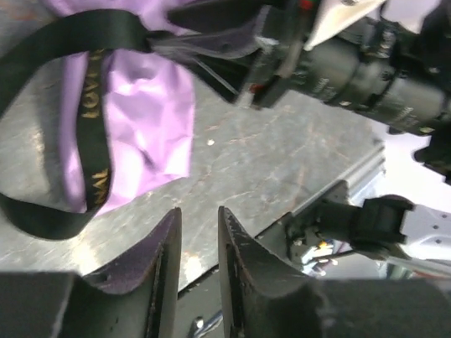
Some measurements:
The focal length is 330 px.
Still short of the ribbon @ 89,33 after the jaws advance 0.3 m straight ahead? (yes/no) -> no
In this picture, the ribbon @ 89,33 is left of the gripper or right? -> left
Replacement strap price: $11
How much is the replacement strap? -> $11
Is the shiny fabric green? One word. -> Purple
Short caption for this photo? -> Robot gripper above purple fabric and black strap
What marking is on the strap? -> Gold-coloured lettering
